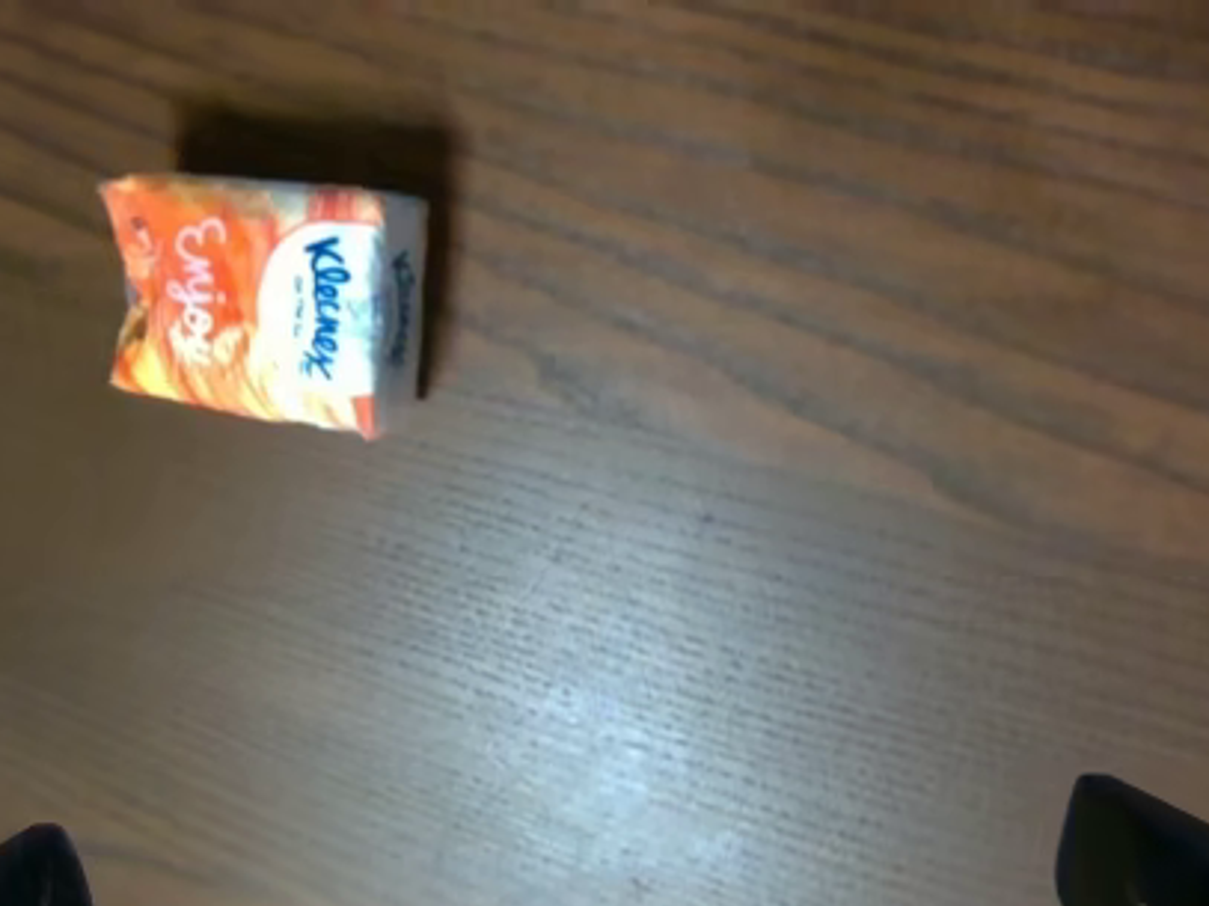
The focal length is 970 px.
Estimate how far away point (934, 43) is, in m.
0.186
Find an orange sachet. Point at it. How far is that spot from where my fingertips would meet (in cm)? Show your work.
Where the fingertips would meet: pixel (541, 885), depth ~ 9.5 cm
Orange sachet: pixel (271, 265), depth ~ 20.3 cm
Ahead = object depth - fingertip depth = 20.3 - 9.5 = 10.8 cm
Right of the fingertips ~ -5.7 cm
Down from the fingertips ~ -9.1 cm
Distance = sqrt(ahead**2 + right**2 + down**2) = sqrt(10.8**2 + (-5.7)**2 + (-9.1)**2) = 15.2 cm
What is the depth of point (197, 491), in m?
0.269
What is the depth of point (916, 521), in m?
0.215
